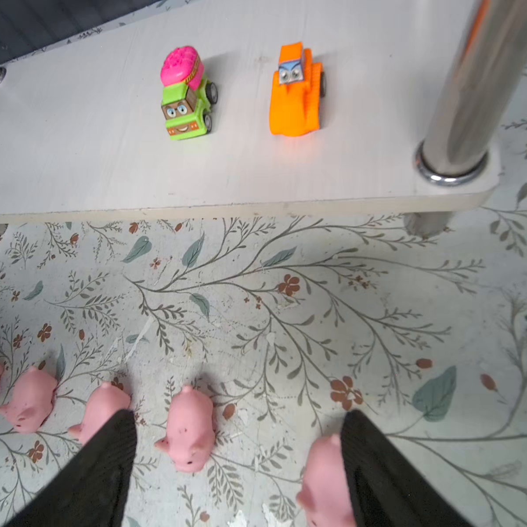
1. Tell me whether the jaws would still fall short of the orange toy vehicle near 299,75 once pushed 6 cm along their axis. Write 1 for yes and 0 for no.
1
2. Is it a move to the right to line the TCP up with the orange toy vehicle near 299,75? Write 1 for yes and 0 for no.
1
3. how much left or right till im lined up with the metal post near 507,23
right by 7.7 cm
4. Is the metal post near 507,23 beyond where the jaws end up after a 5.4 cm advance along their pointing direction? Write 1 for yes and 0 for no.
0
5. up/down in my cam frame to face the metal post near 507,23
up
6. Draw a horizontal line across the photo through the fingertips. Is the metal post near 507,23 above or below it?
above
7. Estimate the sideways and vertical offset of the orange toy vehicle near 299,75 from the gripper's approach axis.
right by 3.5 cm; up by 9.8 cm
